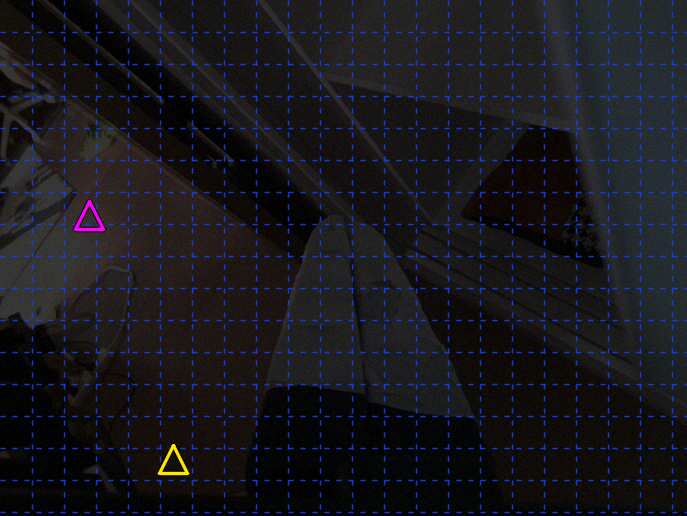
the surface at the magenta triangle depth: 7.1 ft.
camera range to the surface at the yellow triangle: 4.0 ft.
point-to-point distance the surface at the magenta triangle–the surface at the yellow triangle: 4.7 ft.
